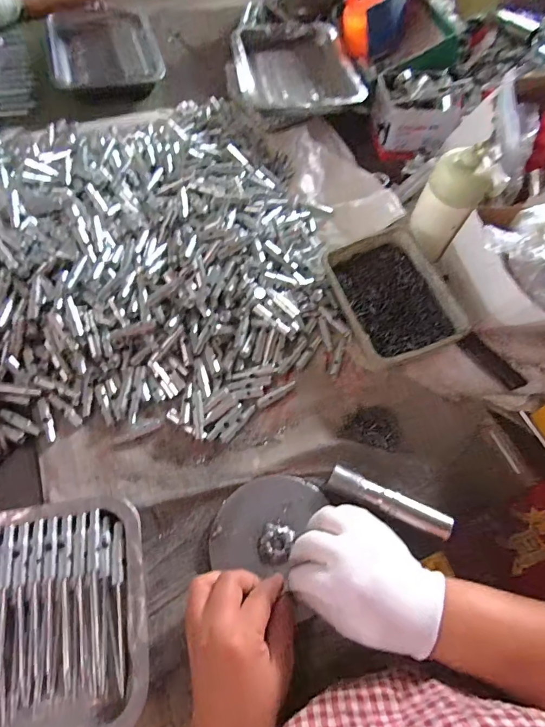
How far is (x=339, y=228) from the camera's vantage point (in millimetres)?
572

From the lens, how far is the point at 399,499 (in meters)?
0.392

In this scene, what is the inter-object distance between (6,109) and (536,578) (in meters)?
0.975

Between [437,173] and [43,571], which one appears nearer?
[43,571]

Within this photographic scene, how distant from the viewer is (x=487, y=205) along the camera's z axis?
0.511m

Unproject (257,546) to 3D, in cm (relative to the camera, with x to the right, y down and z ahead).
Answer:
(-1.5, 17.5, 38.0)

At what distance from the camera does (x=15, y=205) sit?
499mm

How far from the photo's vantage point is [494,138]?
49.9 centimetres

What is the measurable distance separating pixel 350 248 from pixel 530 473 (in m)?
0.333

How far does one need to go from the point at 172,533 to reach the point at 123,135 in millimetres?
583

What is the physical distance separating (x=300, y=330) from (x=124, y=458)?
250 mm

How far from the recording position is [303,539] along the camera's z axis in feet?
1.080

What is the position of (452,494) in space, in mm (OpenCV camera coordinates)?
(189, 137, 419)

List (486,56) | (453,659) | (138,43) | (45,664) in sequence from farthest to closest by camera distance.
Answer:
(138,43)
(486,56)
(45,664)
(453,659)

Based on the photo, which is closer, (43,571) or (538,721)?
(538,721)

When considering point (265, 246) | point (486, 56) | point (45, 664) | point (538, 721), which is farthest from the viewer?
point (486, 56)

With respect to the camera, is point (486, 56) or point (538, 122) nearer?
point (538, 122)

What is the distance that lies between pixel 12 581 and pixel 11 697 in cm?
8.5

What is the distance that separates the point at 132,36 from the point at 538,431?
0.955 metres

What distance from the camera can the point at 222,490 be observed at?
1.333 ft

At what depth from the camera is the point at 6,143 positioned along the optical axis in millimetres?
622

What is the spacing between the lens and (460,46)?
0.658 metres

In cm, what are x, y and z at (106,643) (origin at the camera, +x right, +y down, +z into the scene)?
(-13.9, 23.6, 33.5)
